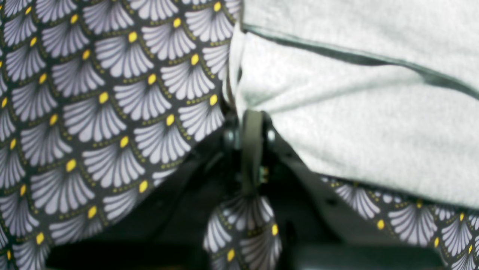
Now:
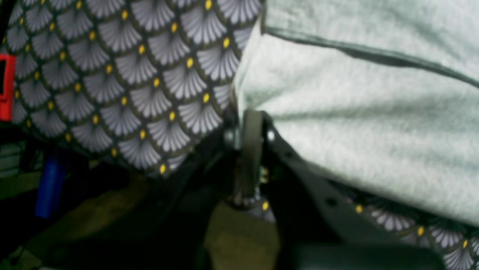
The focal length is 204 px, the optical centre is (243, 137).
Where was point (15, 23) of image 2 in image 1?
out of view
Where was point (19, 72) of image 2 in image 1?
out of view
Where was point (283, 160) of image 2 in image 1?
on the gripper
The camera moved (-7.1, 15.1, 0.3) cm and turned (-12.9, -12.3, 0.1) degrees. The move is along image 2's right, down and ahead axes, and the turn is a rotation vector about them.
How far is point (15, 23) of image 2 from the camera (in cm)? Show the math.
Same point in image 1: out of view, so can't triangulate
Depth by eye ≈ 15.9 cm
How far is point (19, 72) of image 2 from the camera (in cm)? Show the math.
Same point in image 1: out of view, so can't triangulate
Depth by eye ≈ 16.1 cm
